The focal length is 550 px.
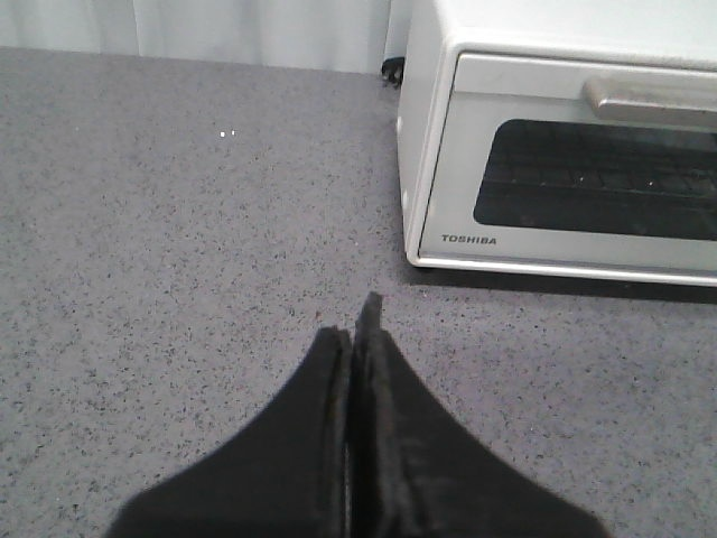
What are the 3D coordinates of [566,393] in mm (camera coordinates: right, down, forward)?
(140, 101, 374)

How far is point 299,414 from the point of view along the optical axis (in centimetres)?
8.2

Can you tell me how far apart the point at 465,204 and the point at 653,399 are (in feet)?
0.600

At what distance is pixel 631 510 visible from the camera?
31.7cm

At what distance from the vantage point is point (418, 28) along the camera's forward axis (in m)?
0.436

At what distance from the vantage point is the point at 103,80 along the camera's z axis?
2.175 ft

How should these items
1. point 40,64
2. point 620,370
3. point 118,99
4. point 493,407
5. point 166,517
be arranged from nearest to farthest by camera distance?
point 166,517 → point 493,407 → point 620,370 → point 118,99 → point 40,64

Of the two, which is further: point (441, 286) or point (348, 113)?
point (348, 113)

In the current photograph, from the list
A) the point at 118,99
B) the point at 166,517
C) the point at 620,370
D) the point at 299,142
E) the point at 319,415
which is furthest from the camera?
the point at 118,99

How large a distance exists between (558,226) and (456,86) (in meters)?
0.138

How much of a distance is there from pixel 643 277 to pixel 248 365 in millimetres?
296

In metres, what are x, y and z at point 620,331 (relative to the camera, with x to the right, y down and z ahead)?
(0.199, 0.066, 0.422)

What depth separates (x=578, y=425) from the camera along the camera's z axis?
35.6 centimetres

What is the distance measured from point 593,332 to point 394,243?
6.77 inches

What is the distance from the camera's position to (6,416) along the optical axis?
335mm

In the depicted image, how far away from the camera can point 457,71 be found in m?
0.311

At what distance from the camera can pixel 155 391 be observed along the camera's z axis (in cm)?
35.5

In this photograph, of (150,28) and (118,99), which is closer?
(118,99)

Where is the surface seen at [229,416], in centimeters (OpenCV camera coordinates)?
(-8.2, 10.8, 34.6)

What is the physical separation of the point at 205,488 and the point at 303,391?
32 mm

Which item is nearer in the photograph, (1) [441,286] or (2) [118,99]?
(1) [441,286]

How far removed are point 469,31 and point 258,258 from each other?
0.243 meters

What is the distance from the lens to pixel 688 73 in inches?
11.69
